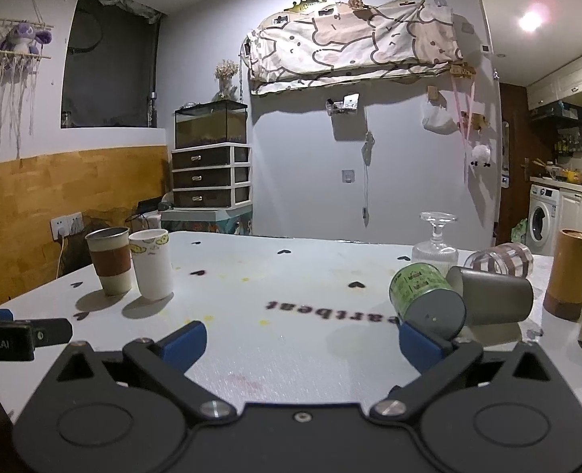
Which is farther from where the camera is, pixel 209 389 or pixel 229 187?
pixel 229 187

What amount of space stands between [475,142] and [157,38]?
1799mm

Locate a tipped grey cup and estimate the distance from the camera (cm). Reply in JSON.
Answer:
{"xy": [494, 298], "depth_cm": 27.1}

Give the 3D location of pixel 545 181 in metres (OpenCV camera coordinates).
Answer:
(2.347, -0.547, 1.982)

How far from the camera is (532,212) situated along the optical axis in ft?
7.269

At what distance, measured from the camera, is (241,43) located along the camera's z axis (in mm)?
1224

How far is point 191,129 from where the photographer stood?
3.969ft

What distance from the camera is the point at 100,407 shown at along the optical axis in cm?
4.7

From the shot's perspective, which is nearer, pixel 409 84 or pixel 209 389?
pixel 209 389

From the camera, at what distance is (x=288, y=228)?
1.365 m

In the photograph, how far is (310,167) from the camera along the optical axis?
1.265 metres

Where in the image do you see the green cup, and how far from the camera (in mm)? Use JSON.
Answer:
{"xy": [427, 302], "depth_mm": 259}

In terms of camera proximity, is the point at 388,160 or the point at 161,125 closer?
the point at 388,160

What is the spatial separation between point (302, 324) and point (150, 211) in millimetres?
1295

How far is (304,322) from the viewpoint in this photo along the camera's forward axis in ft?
1.141

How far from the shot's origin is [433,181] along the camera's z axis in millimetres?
1086

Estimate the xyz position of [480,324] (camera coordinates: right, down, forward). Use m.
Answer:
(0.221, 0.101, 0.285)

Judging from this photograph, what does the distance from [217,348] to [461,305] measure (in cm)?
25.8

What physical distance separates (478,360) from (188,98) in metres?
1.640
